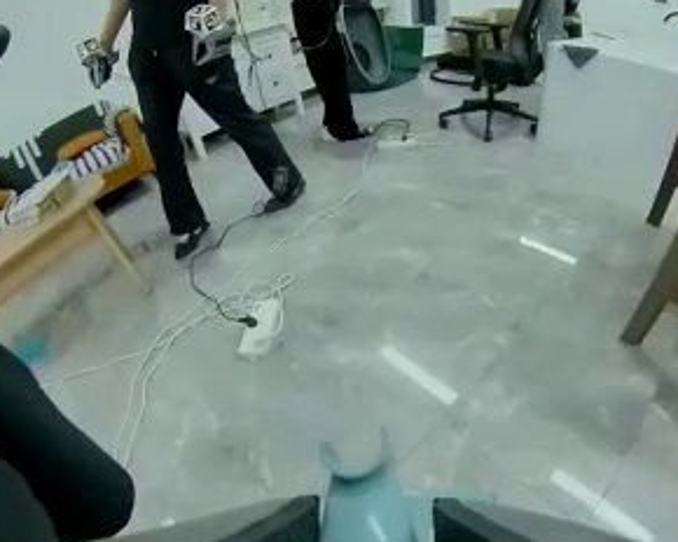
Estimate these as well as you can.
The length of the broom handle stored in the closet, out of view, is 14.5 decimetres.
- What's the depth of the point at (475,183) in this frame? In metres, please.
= 1.58
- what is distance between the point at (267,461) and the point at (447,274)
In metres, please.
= 0.79
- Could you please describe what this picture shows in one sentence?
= It shows a room with a shiny grey floor seen from a gripper-mounted camera, with people in dark trousers standing near furniture and cables trailing across the floor.
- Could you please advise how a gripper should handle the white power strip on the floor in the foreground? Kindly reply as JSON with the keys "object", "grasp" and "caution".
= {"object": "white power strip", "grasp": "hold the casing gently by its two long sides, away from the plug", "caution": "do not pull on the cables or touch the sockets, and keep the loose cables from snagging"}
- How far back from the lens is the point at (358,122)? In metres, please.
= 2.51
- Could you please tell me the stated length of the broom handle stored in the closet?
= 14.5 decimetres
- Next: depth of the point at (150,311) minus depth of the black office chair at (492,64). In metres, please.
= -0.44
